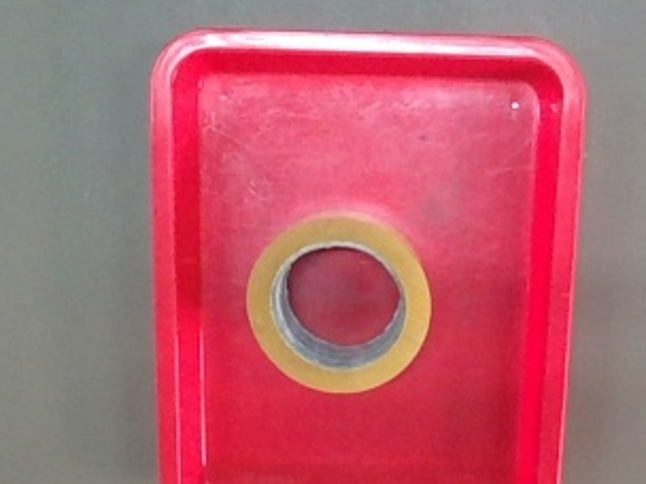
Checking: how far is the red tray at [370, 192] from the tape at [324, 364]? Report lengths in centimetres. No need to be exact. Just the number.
12
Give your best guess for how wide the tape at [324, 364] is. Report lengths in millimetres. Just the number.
113
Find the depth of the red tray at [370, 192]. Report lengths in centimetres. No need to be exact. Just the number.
54
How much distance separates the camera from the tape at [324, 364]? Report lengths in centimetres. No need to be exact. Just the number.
52
